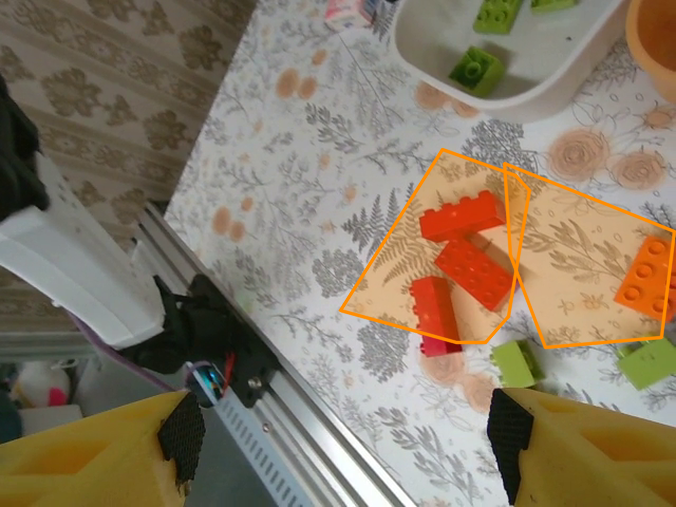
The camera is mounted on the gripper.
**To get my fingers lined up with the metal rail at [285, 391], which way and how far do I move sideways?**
6.0 cm left, more or less.

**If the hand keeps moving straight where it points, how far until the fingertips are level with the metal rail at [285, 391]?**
27.9 cm in the pointing direction.

